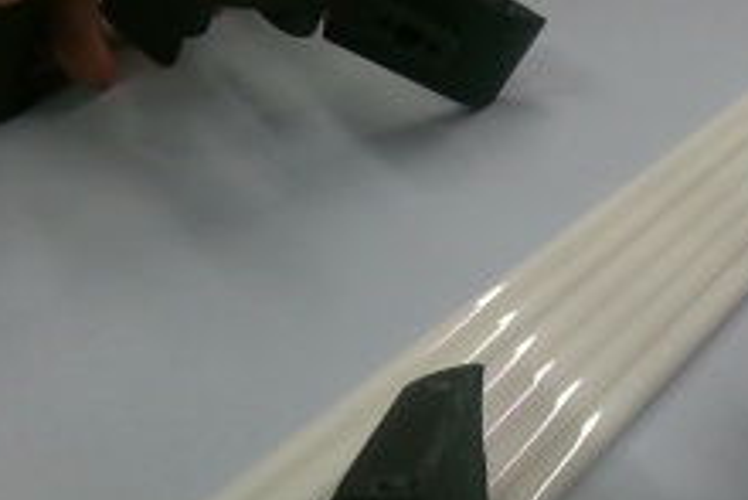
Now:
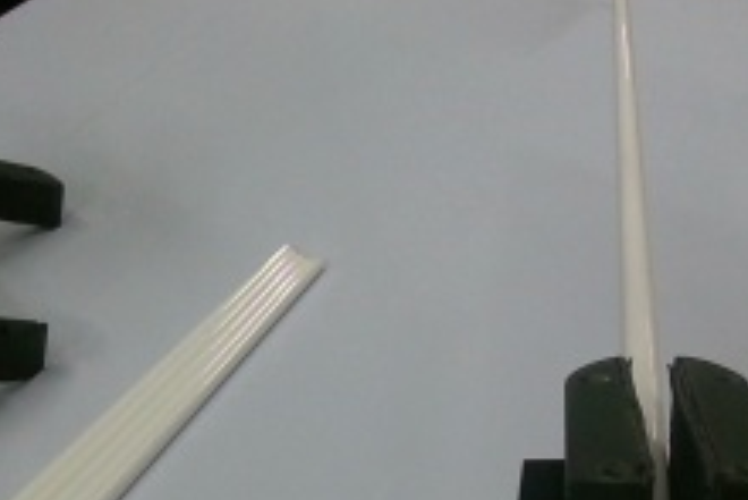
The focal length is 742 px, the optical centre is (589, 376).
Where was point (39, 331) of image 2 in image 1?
[530, 30]
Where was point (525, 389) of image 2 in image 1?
out of view
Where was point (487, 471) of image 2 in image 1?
out of view
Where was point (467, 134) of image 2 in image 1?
out of view
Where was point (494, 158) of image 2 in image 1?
out of view
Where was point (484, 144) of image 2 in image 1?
out of view
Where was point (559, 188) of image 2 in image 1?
out of view
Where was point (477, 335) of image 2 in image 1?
out of view
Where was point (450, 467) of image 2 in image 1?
out of view
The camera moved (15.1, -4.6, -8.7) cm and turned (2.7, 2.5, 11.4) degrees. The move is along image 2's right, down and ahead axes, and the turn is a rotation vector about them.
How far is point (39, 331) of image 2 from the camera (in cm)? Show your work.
Match in image 1: (530, 30)
Lens distortion: small
Without the rotation = (530, 30) rotated by (-2.7, -2.5, -11.4) degrees = (436, 91)
Disparity in x = 436 - 39 = 397 px
Pixels from centre = 436 - 589 = -153 px
Depth = (focal length · move right - pixels from centre · move ahead) / disparity = (742 · 15.1 - (-153) · (-8.7)) / 397 = (11204.2 - 1331.1) / 397 = 9873.1 / 397 = 24.9 cm
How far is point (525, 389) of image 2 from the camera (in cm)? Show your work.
Match in image 1: out of view, so can't triangulate
Depth ≈ 21.4 cm
